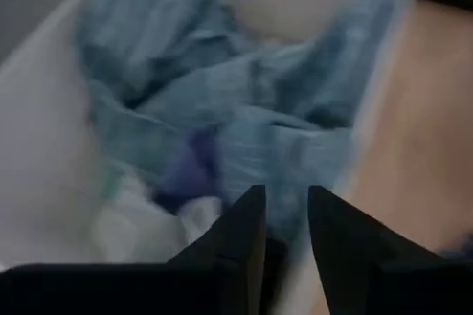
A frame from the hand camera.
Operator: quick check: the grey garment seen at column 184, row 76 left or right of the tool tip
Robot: It's left for the grey garment seen at column 184, row 76.
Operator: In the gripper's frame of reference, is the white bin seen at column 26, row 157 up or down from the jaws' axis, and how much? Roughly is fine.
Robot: Go 5 cm down.
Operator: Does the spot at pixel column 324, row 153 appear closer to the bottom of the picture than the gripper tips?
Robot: No.
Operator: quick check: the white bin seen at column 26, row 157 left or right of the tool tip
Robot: It's left for the white bin seen at column 26, row 157.
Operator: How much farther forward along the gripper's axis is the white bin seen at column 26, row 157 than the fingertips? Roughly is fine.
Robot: 16 cm more.
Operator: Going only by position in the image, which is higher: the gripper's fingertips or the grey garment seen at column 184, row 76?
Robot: The grey garment seen at column 184, row 76 is higher in the image.
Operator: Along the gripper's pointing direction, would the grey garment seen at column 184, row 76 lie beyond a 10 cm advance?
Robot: Yes.
